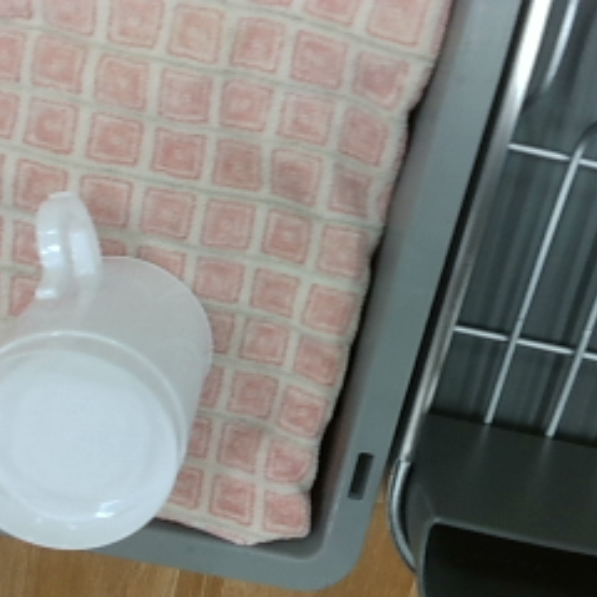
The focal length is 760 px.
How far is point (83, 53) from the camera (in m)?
0.263
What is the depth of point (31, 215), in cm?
27.6
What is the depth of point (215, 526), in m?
0.298
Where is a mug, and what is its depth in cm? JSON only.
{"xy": [70, 424], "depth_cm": 22.0}
